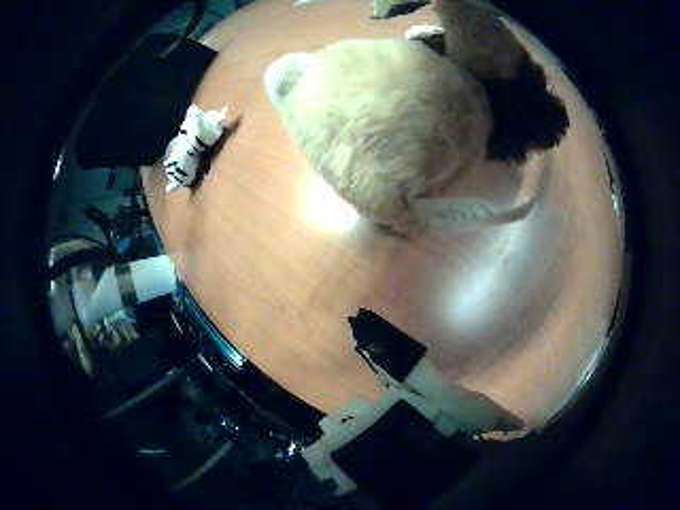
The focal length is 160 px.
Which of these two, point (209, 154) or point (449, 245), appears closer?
point (449, 245)

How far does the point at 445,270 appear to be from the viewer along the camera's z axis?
0.098 meters

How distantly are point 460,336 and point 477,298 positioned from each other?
0.118 ft

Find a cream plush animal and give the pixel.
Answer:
(383, 122)

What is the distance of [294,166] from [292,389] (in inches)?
10.59

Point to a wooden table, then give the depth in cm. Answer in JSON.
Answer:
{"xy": [319, 309], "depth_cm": 13.2}

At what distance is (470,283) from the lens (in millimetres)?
92

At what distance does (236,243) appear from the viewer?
0.150m

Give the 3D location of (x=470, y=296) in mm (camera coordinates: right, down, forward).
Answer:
(99, 34, 93)

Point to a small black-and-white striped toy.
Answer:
(192, 149)

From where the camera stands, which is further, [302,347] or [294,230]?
[302,347]

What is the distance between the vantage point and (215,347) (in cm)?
28.6

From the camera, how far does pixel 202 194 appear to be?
0.161m

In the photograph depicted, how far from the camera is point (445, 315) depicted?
0.101 metres

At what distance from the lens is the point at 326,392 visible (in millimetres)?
152

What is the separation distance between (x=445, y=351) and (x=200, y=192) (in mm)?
322

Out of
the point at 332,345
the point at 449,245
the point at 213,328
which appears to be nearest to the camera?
the point at 449,245

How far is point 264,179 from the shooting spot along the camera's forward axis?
128 mm

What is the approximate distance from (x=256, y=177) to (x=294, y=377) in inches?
9.06

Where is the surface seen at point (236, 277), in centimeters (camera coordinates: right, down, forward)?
(-11.2, 3.1, 15.9)
